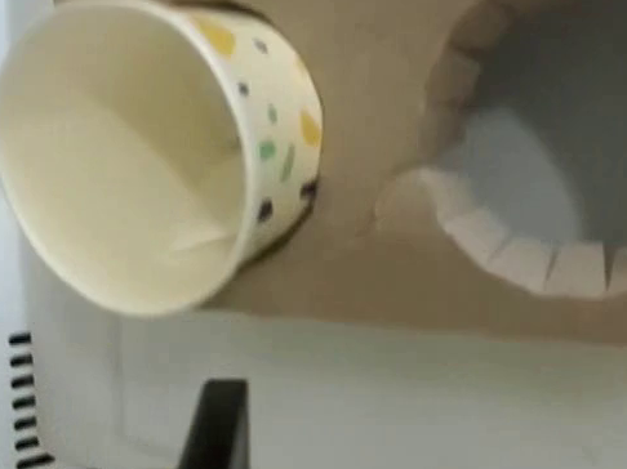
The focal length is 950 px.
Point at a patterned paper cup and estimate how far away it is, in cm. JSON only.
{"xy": [120, 159], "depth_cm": 28.9}
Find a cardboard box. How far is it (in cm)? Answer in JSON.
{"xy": [370, 106], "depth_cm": 25.6}
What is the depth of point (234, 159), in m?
0.285
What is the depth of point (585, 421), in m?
0.326
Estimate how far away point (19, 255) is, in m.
0.440
